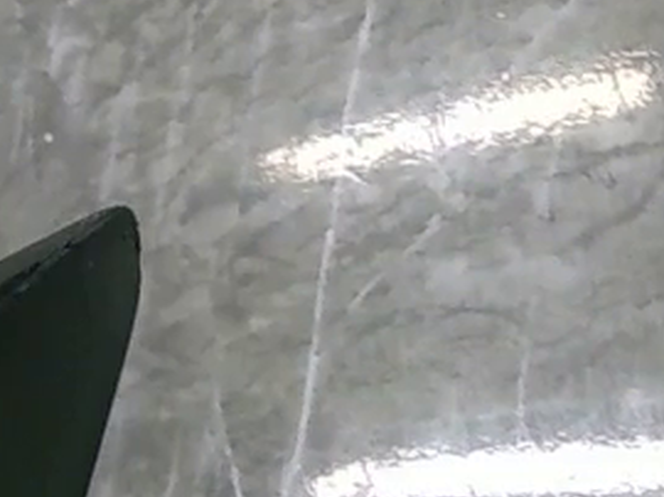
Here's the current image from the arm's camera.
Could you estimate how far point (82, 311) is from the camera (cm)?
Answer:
13.3 centimeters
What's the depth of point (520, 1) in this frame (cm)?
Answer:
28.6 centimeters
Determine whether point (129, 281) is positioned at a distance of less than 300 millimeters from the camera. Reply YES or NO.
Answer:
YES
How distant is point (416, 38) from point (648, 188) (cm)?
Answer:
8.9 centimeters
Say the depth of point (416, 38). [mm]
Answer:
307 millimeters
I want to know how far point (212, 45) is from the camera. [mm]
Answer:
352 millimeters
